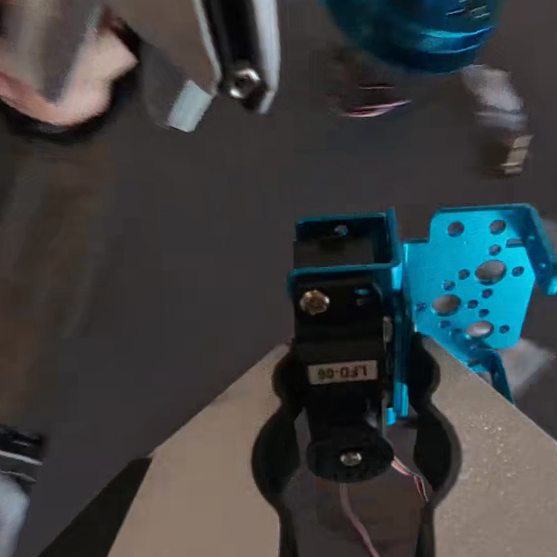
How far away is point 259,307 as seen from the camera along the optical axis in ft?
1.074

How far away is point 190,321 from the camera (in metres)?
0.316

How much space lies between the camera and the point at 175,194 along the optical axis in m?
0.361

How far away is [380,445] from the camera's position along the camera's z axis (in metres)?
0.118

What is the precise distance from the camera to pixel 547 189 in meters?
0.416

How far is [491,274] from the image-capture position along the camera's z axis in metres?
0.135

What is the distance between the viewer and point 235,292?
33.0 cm
